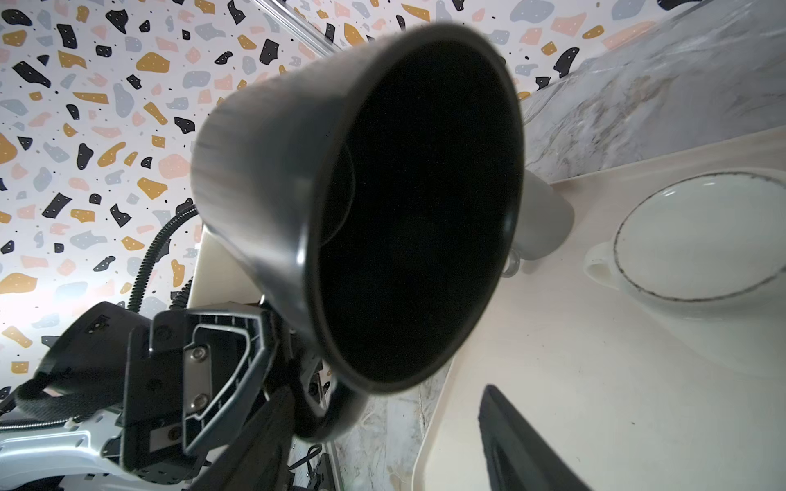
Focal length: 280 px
Regarding the picture, is the handle at <336, 416> down or up from the white mug at <697, 255>?
=> down
Would getting the handle at <336, 416> to the white mug at <697, 255> involve moving it closer to the camera or farther from the camera?
=> farther
In which horizontal direction in the image should the gripper be moved to line up with the white mug at <697, 255>?
=> right
The handle at <336, 416>: which way does the white mug at <697, 255> have to move to get there, right or left?
=> left
